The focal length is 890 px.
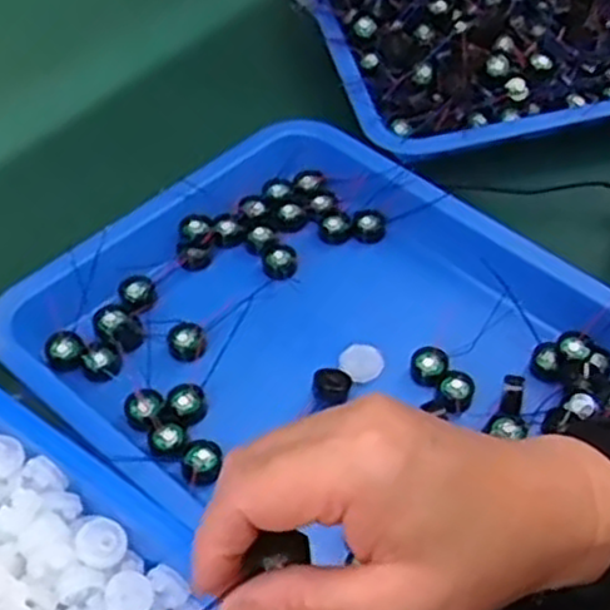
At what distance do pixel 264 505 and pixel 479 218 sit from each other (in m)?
0.327

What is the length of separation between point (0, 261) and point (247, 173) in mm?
187

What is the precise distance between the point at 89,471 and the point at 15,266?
279 mm

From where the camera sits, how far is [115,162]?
0.655 m

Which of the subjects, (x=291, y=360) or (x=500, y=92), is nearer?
(x=291, y=360)

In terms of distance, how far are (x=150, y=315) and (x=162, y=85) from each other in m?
0.210

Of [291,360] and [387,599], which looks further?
[291,360]

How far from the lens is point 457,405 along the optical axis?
477 mm

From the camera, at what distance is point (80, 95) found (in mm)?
780

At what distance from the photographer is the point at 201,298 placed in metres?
0.542

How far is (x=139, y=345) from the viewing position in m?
0.515

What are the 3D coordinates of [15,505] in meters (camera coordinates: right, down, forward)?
(-0.129, 0.090, 0.406)

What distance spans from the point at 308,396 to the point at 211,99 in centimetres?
27.0

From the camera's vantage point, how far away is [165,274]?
0.550 m

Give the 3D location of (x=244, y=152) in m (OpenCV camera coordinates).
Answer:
(-0.038, -0.099, 0.594)

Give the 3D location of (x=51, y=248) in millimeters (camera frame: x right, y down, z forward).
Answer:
(-177, -38, 648)

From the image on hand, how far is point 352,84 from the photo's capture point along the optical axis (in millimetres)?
638

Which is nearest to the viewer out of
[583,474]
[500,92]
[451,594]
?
[451,594]

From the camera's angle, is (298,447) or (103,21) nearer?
(298,447)

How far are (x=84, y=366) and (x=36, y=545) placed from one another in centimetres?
14.2

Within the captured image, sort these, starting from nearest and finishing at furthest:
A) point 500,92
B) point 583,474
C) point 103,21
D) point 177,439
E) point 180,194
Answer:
point 583,474
point 177,439
point 180,194
point 500,92
point 103,21

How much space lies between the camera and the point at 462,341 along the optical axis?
0.501 metres

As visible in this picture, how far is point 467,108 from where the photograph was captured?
2.077ft
